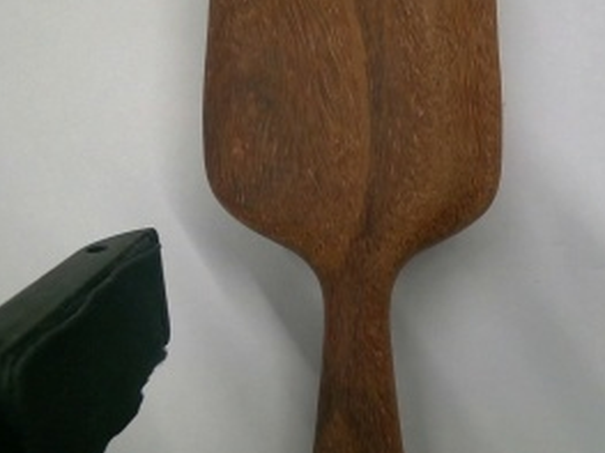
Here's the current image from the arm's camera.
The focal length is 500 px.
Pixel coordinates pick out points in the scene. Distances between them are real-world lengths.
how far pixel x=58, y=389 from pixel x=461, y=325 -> 11.5 cm
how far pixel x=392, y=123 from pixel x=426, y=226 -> 2.8 cm
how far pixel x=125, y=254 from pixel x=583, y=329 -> 13.5 cm
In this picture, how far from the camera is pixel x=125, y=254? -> 8.4 cm
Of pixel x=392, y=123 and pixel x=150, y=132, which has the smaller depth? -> pixel x=392, y=123
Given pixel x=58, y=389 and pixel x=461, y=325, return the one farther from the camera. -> pixel x=461, y=325
